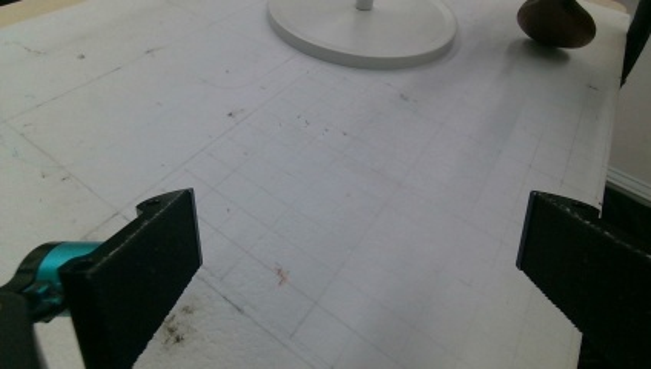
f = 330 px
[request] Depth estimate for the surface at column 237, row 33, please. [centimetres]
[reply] 33.8 centimetres.
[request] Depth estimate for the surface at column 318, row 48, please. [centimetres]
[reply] 31.5 centimetres.
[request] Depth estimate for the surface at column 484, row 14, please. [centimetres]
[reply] 42.0 centimetres.
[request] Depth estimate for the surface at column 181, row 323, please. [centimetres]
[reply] 16.0 centimetres.
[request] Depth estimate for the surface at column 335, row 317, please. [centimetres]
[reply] 16.9 centimetres.
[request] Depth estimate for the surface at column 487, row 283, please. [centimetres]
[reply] 18.7 centimetres.
